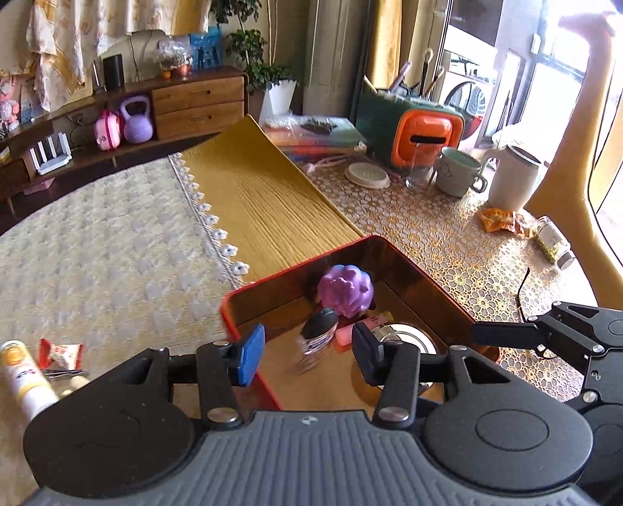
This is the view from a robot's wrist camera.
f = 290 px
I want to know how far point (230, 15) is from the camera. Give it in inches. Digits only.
45.1
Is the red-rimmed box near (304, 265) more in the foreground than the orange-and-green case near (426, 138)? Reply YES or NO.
YES
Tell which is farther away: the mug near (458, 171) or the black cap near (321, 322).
mug
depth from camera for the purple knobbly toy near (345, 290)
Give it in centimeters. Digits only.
25.6
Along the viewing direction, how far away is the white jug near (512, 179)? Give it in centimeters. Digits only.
44.0
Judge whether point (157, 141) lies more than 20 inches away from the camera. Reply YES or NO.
YES
